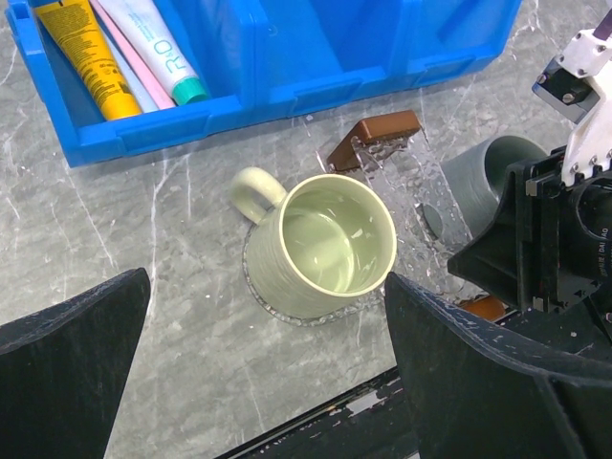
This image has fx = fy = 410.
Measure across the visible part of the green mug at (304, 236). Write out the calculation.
Physical size ≈ 11.8 cm
Endpoints: (246, 250), (391, 218)
Size in the image = √((391 - 246)² + (250 - 218)²) = 148 px
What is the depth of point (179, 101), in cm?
36.4
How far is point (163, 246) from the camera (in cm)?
34.6
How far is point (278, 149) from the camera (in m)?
0.404
